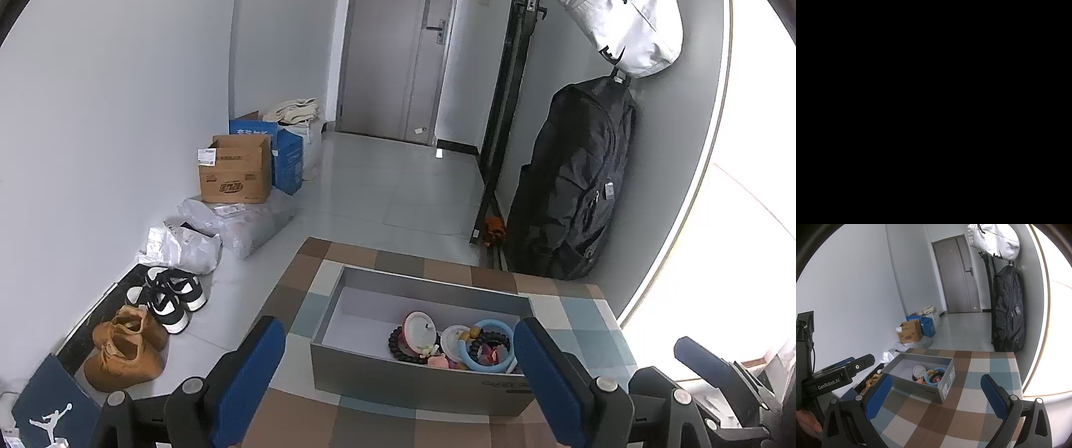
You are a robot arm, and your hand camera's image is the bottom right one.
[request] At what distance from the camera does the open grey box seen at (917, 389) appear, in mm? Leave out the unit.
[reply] 224
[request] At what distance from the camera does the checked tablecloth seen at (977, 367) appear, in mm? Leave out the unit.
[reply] 296
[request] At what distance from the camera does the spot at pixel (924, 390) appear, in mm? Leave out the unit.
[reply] 211
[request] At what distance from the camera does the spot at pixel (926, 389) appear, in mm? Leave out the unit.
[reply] 204
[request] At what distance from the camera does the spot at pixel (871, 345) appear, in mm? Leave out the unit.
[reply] 987
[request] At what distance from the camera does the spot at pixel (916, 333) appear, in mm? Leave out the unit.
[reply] 1218
